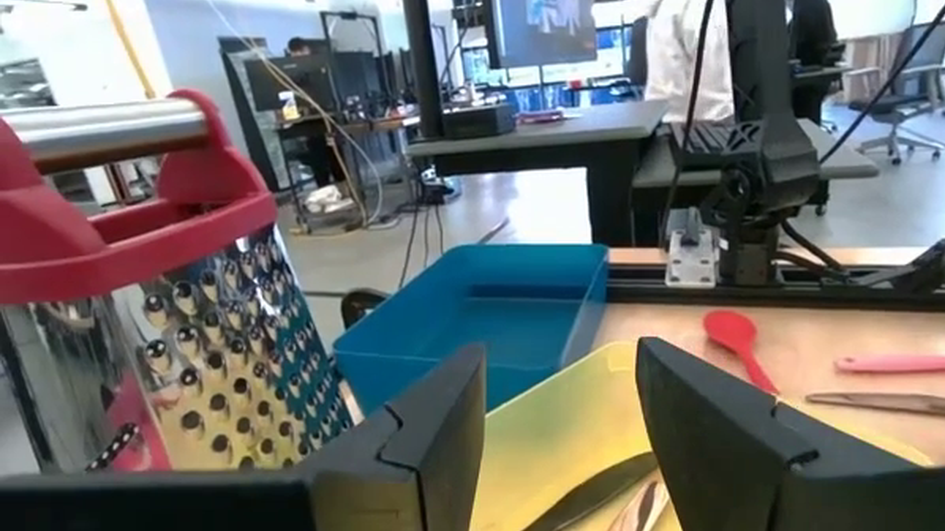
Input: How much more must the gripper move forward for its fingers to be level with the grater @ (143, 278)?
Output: Approximately 9.1 cm.
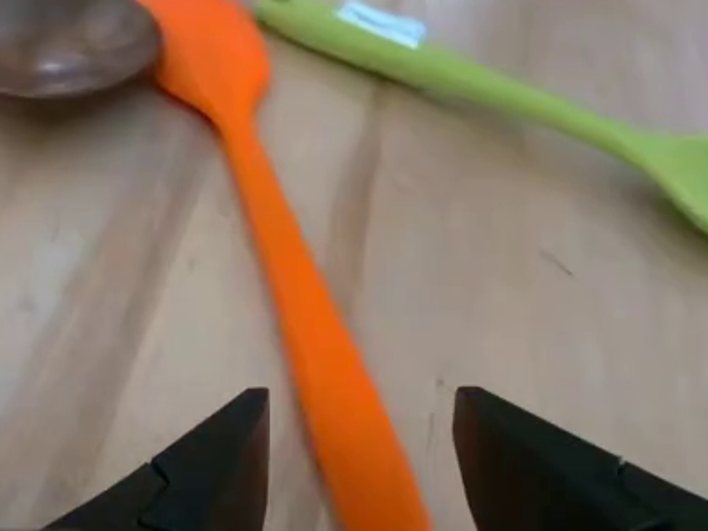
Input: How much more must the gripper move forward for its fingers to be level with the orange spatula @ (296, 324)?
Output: Approximately 3.7 cm.
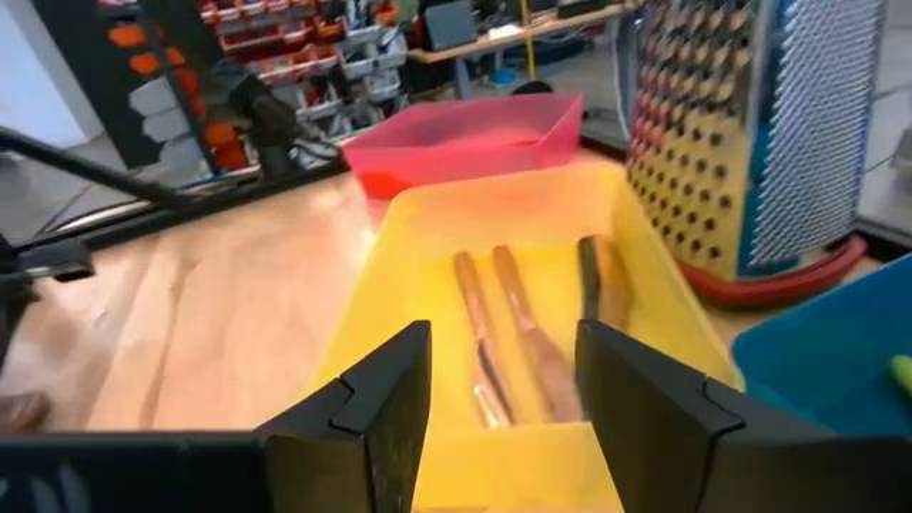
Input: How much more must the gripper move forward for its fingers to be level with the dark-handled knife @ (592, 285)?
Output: Approximately 22.4 cm.
